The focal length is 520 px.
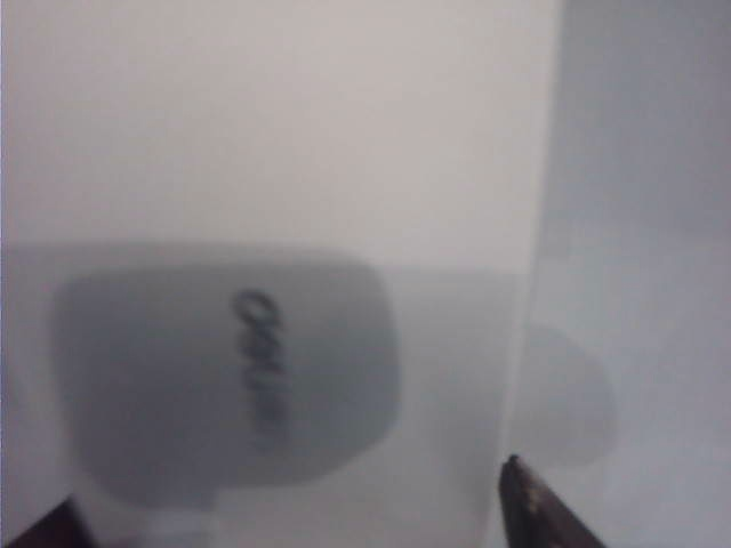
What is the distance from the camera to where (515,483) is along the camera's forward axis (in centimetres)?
9.2
